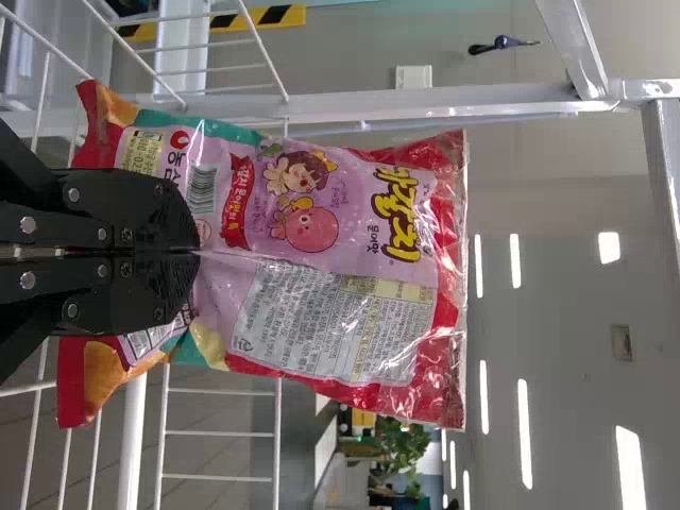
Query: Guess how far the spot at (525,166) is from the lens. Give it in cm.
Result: 127.3cm or so.
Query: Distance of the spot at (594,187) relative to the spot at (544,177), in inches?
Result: The distance is about 7.3in.
